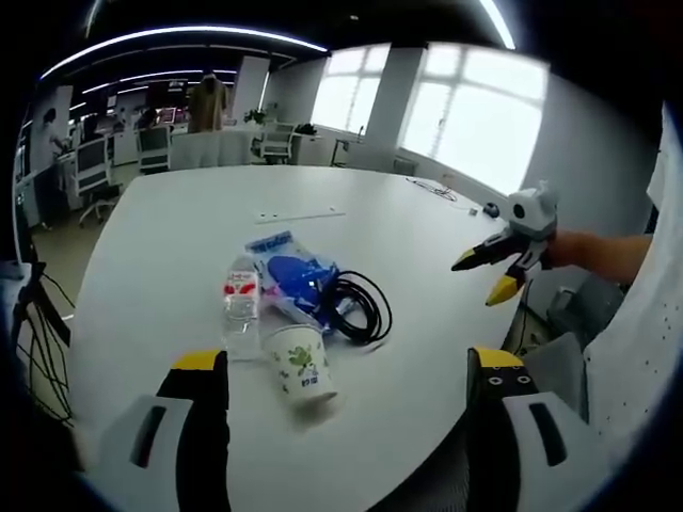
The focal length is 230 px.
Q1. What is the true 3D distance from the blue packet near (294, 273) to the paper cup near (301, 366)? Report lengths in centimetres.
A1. I get 20.9 cm.

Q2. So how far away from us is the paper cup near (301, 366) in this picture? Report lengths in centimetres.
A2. 20.1 cm from the camera.

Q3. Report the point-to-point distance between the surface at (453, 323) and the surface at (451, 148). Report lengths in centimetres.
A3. Approximately 260.5 cm.

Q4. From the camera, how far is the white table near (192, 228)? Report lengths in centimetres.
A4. Roughly 43.6 cm from the viewpoint.

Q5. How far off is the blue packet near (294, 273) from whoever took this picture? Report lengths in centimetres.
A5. Its depth is about 38.8 cm.

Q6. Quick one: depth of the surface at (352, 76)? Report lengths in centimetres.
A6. That's 315.6 cm.

